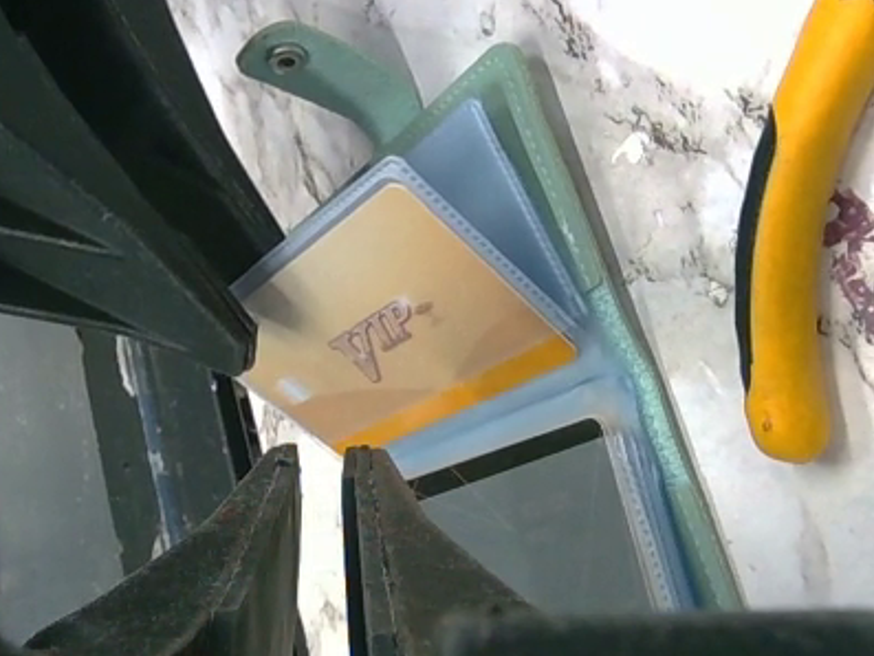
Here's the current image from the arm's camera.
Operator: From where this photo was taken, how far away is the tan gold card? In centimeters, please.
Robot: 19.3 cm
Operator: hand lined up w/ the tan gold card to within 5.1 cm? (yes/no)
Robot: Yes
